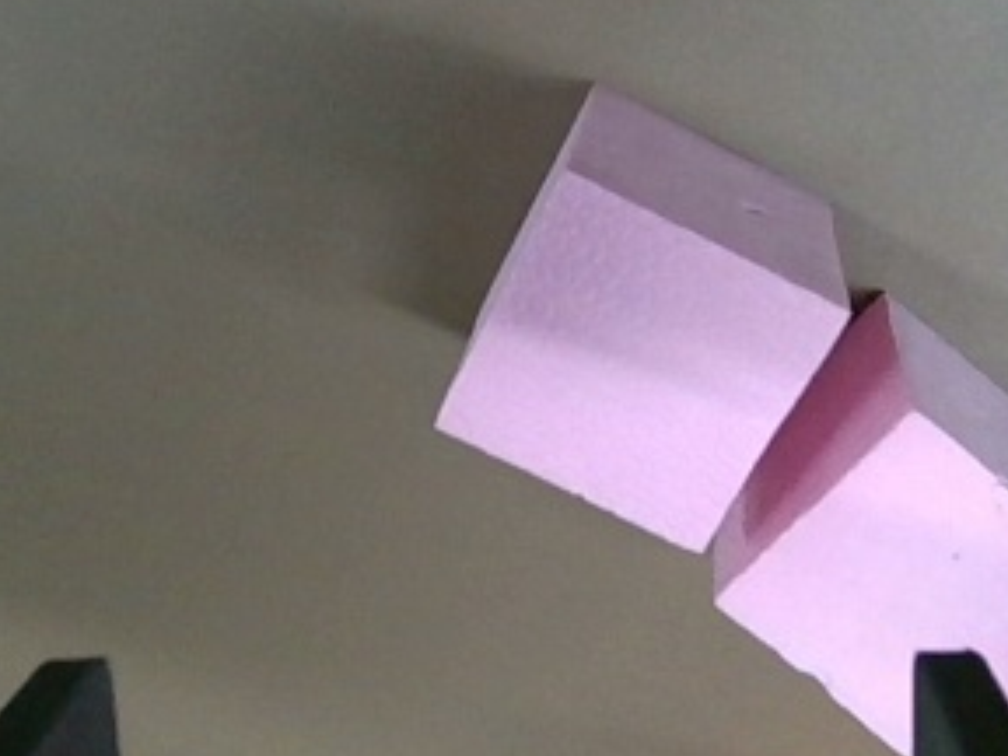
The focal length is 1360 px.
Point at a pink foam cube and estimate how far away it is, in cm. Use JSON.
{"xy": [915, 516], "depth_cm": 26.0}
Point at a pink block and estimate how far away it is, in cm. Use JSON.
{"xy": [663, 313], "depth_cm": 25.0}
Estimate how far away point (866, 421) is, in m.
0.27
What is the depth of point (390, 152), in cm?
31.5
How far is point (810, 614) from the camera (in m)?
0.27
